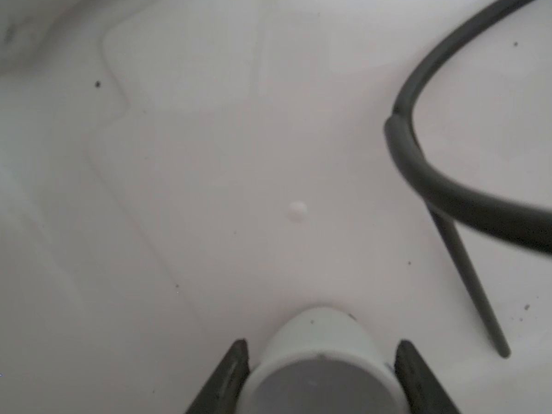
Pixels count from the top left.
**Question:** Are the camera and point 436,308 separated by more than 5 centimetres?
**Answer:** yes

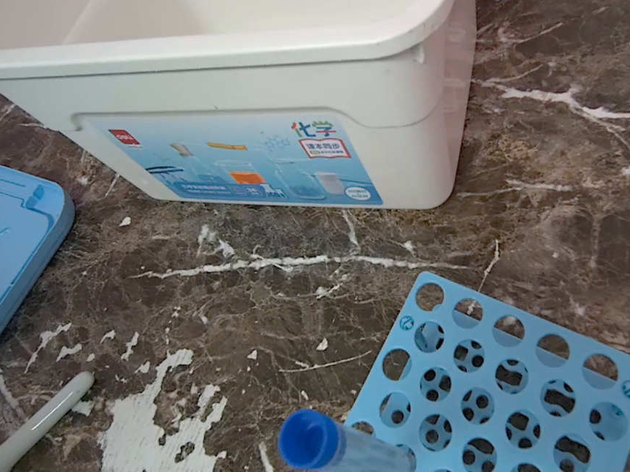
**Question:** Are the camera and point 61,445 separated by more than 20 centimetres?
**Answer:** yes

